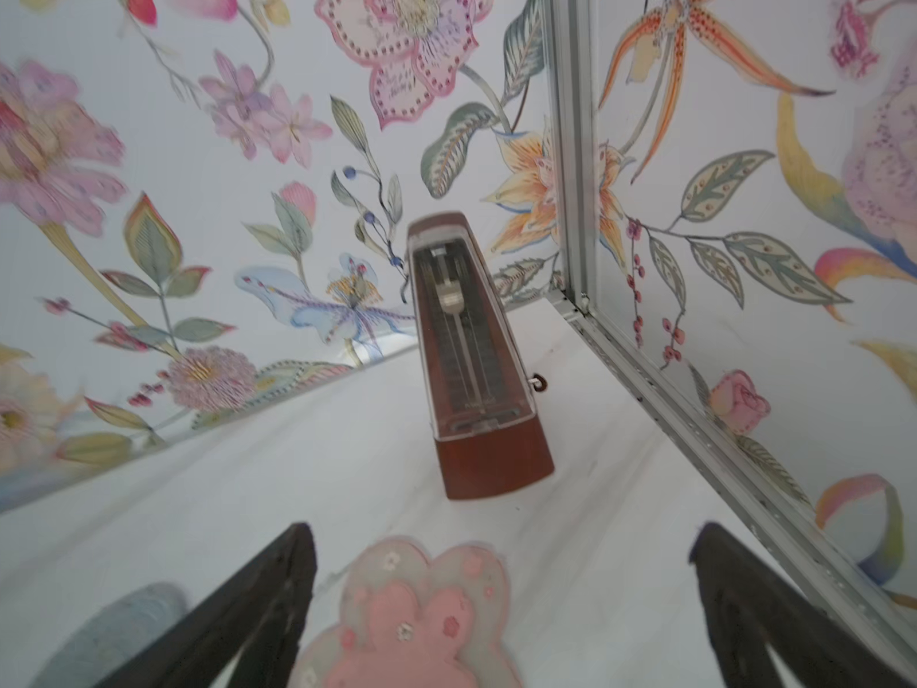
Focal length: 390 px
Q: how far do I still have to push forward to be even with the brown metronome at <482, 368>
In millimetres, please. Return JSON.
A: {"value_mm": 167}
